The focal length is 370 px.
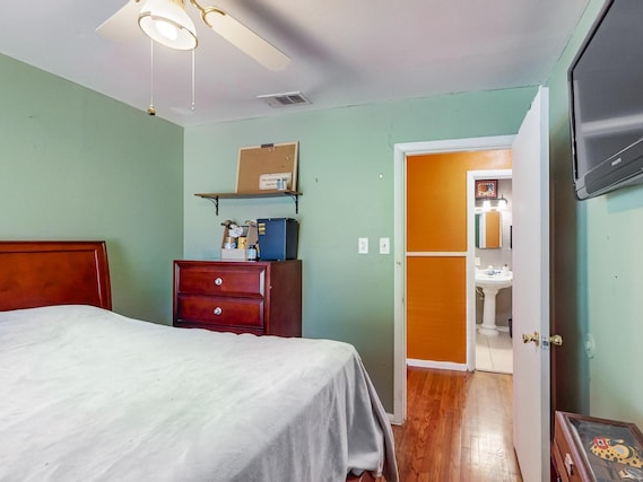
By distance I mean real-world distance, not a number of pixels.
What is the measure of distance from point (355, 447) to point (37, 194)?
6.77ft

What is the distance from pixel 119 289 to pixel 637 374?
105 inches

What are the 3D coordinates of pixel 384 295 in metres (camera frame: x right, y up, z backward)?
(0.43, -0.37, -2.54)

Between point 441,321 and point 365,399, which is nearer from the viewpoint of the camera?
point 365,399

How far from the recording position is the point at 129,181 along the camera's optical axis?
255 cm

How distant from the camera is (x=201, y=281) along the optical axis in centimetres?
254

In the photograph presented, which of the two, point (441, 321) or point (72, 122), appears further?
point (441, 321)

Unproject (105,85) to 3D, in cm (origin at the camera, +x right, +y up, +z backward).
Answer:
(-131, 94, -223)

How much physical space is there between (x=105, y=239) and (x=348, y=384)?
1.87 m

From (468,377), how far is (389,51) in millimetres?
2798

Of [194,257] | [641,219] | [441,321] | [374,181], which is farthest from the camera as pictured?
[441,321]

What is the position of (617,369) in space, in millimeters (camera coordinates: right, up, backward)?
(963, -420, -1241)

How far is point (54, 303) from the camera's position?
1973 millimetres

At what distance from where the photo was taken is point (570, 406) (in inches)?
69.1

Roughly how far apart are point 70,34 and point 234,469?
1938mm

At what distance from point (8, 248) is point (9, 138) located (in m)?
0.57

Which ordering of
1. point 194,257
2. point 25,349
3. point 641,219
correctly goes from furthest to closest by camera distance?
point 194,257 → point 25,349 → point 641,219

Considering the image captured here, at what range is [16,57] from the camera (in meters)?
1.87

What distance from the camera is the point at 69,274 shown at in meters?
2.07

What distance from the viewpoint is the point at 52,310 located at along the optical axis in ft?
5.53

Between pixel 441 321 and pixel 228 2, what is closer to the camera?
pixel 228 2

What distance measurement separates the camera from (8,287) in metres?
1.78

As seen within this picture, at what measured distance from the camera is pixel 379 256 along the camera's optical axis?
255 cm
